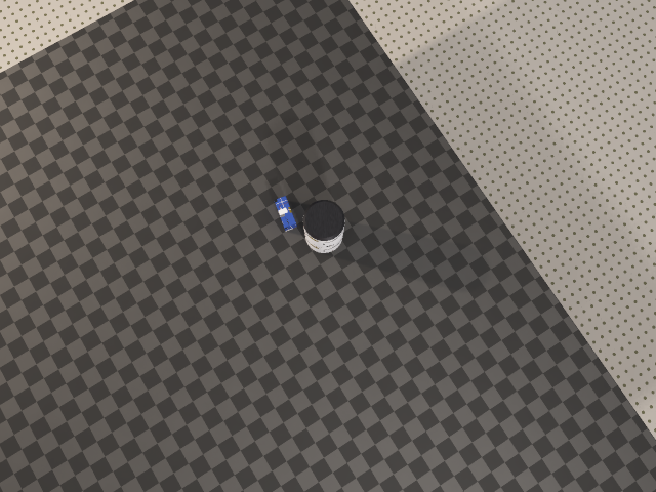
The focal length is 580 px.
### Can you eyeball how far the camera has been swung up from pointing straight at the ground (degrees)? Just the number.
10

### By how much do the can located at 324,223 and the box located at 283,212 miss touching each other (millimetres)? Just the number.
17

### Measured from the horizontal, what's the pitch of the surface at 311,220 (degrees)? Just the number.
2

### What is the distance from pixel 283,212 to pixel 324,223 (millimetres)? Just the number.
121

